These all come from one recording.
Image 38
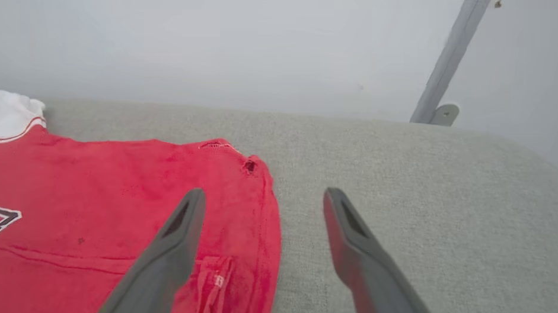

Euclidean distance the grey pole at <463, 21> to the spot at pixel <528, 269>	14.2 inches.
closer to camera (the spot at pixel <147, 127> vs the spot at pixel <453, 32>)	The spot at pixel <147, 127>.
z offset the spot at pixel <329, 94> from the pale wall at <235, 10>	4.1 inches.
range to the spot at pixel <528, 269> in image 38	9.8 inches.
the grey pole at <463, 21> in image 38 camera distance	17.5 inches.
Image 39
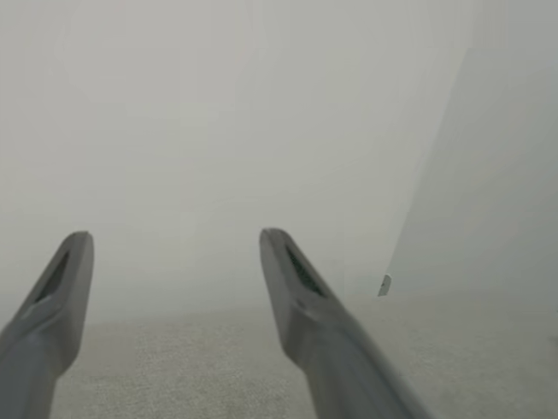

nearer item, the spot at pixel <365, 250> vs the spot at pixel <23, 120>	The spot at pixel <23, 120>.
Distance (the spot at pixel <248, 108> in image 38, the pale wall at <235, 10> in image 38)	7.1 inches.
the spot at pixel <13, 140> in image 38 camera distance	11.8 inches.
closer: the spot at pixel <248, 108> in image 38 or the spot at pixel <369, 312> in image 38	The spot at pixel <369, 312> in image 38.
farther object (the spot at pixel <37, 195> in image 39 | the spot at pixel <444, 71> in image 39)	The spot at pixel <444, 71> in image 39.
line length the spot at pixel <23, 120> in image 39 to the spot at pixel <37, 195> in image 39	3.2 inches.
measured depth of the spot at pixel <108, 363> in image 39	11.9 inches.
